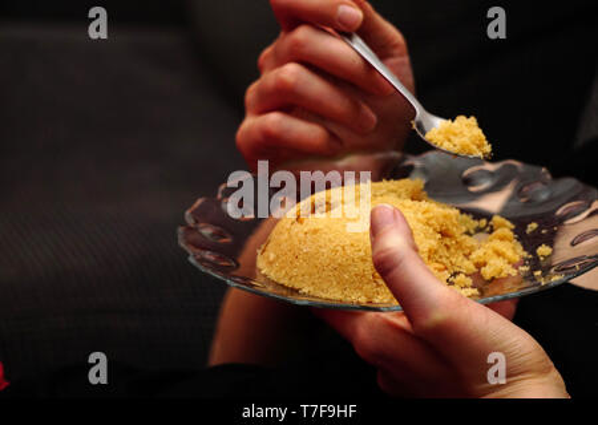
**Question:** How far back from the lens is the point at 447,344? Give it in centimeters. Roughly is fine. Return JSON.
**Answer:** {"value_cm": 39}

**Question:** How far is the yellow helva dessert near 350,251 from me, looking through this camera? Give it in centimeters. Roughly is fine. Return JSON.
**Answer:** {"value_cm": 46}

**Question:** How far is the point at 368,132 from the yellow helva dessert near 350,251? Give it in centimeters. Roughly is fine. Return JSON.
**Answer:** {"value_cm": 9}

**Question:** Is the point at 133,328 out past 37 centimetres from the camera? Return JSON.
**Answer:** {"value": true}

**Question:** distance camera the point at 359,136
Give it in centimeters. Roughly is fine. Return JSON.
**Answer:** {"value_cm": 54}

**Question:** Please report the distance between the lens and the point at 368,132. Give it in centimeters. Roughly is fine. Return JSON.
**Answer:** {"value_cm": 52}

